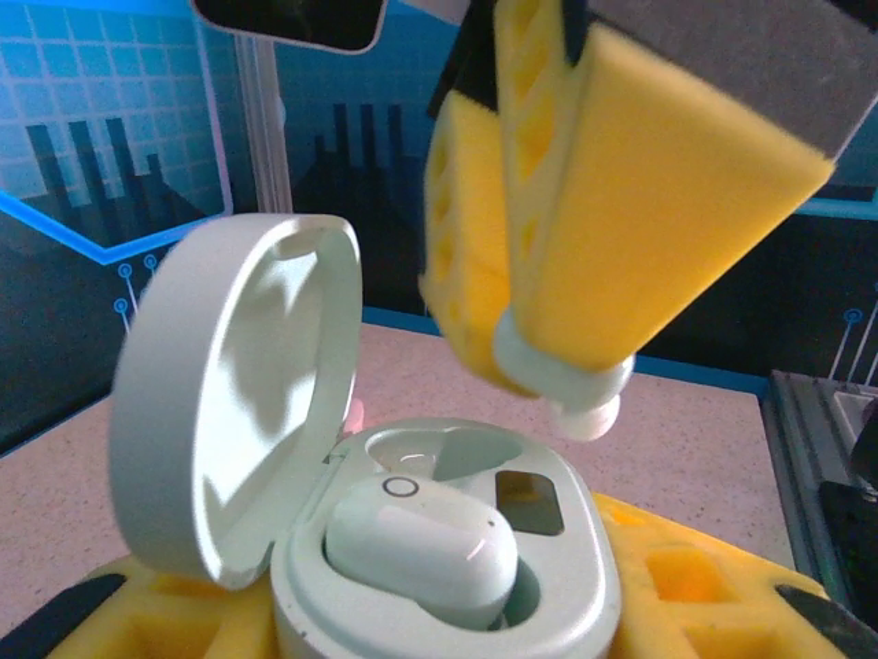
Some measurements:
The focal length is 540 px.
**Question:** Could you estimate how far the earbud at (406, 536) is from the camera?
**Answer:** 5.5cm

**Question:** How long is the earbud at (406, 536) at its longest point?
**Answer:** 2.1cm

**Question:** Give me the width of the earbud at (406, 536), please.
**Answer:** 1.3cm

